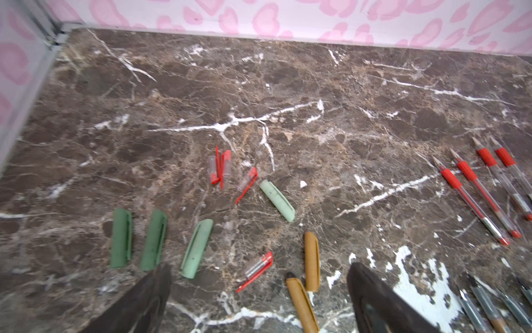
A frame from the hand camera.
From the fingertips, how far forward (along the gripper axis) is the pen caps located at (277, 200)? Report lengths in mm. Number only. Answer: 129
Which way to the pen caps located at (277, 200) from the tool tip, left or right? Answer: right
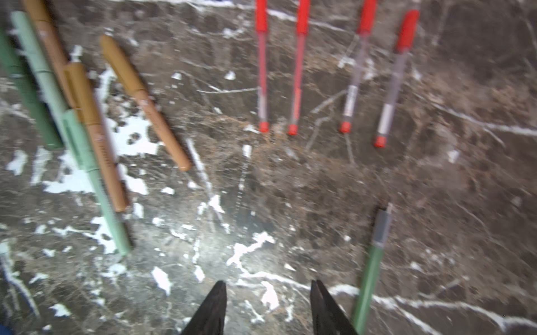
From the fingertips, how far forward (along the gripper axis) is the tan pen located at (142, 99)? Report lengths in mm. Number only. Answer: 118
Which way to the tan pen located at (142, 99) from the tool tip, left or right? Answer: left
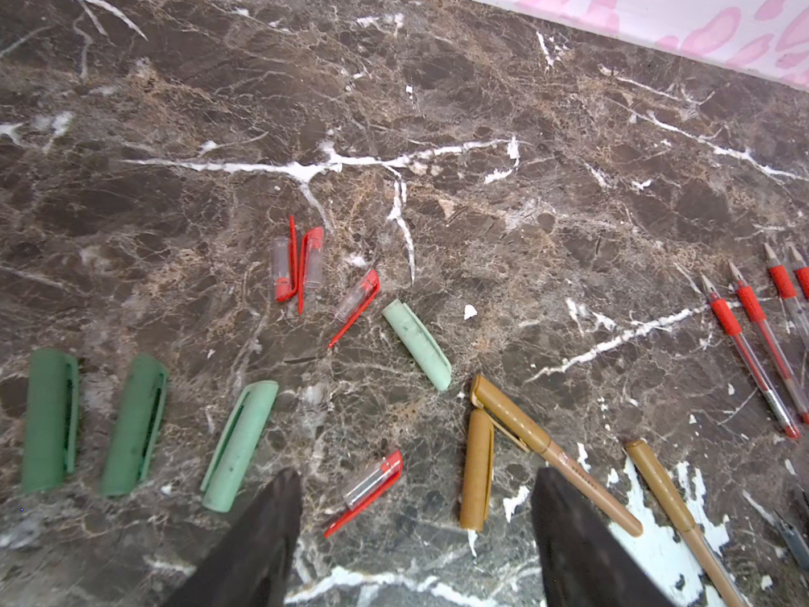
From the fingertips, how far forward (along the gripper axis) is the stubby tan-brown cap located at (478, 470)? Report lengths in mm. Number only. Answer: 84
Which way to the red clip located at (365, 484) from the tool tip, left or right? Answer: left
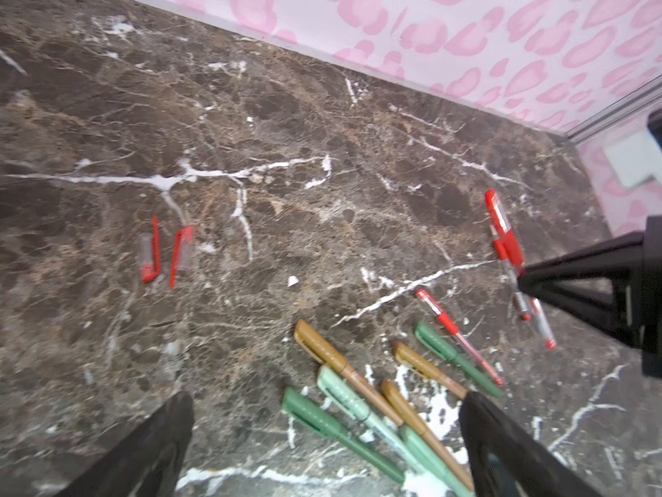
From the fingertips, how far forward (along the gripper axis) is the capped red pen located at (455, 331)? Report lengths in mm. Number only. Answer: 189
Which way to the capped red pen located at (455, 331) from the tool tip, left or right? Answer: right
